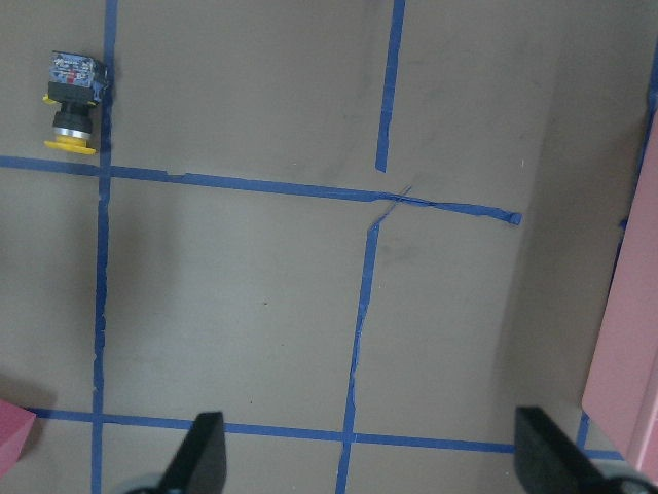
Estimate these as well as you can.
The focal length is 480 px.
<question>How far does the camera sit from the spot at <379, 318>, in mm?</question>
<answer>450</answer>
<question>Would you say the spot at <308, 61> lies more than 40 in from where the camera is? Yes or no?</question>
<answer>No.</answer>
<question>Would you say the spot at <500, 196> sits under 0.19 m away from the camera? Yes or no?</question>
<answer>No.</answer>
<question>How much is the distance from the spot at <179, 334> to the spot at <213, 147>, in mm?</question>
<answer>176</answer>
